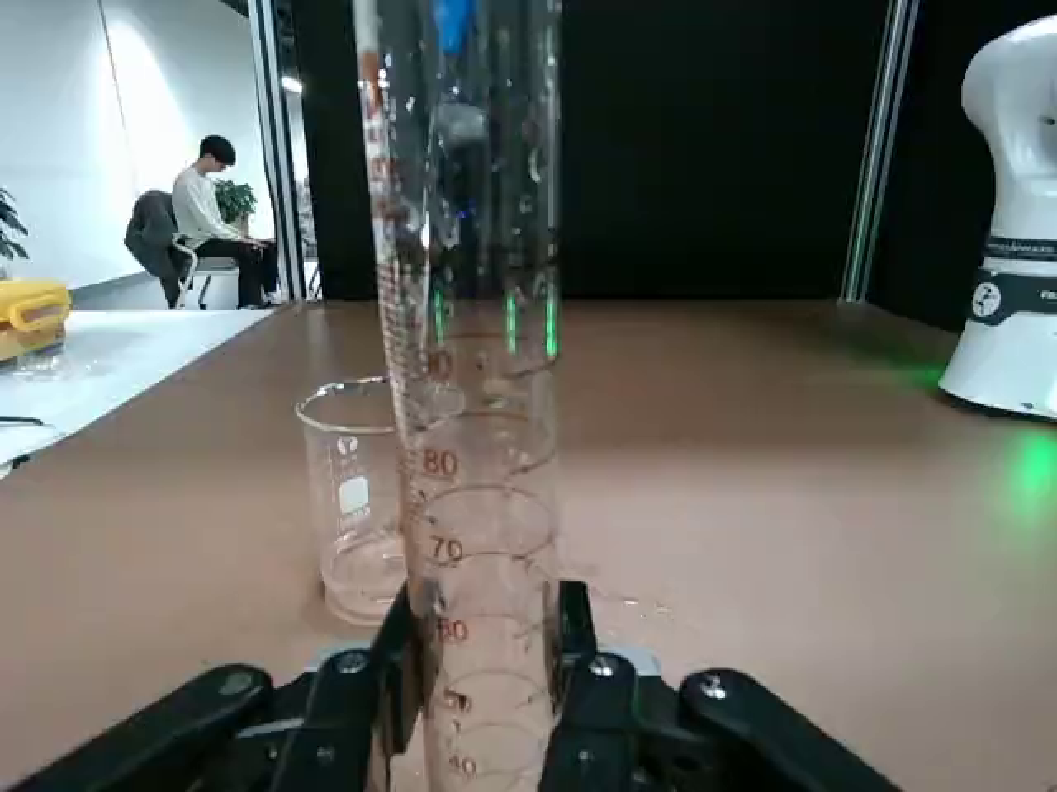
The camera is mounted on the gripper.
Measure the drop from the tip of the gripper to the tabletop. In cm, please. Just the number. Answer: 13.9
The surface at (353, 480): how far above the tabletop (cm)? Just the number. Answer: 8.4
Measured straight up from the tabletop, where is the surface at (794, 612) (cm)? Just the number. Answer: 0.0
